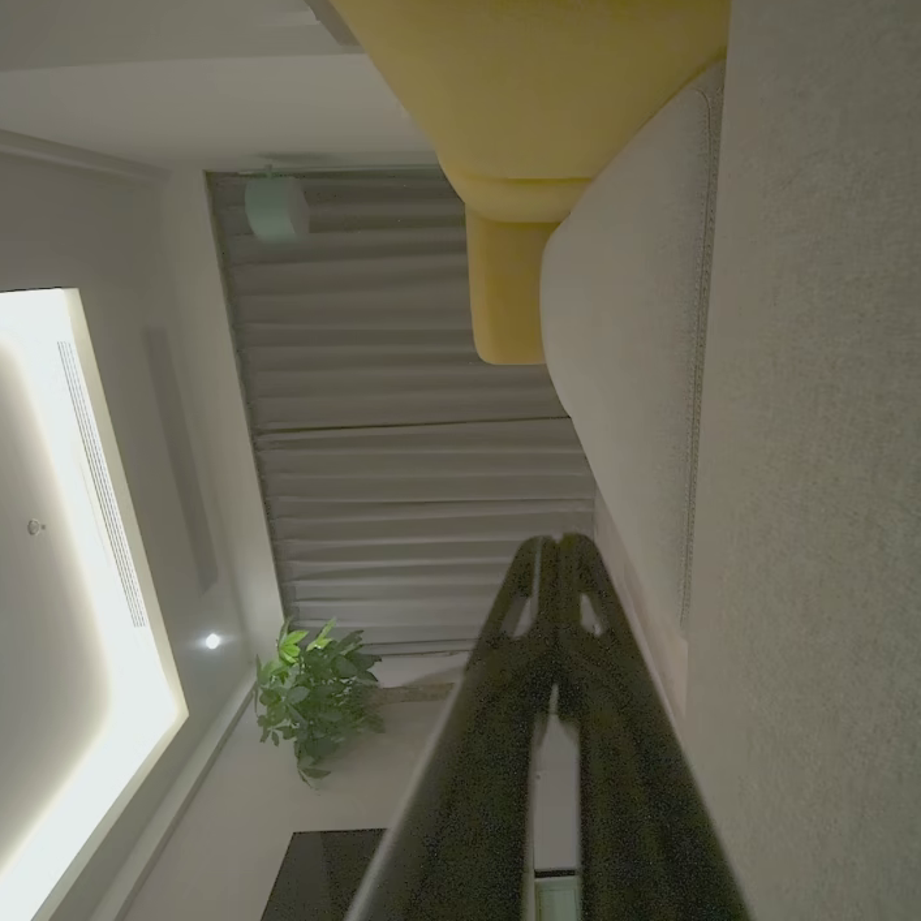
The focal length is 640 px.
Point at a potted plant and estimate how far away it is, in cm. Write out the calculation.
Position in the image: (314, 692)
Endpoints: (314, 631), (323, 776)
Size in the image = √((323 - 314)² + (776 - 631)²) = 145 px
True size ≈ 77.8 cm
Depth = focal length · true size / size in the image = 640 · 77.8 / 145 = 343.4 cm
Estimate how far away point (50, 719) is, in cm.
267.6
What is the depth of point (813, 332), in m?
0.234
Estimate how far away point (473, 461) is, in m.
3.915
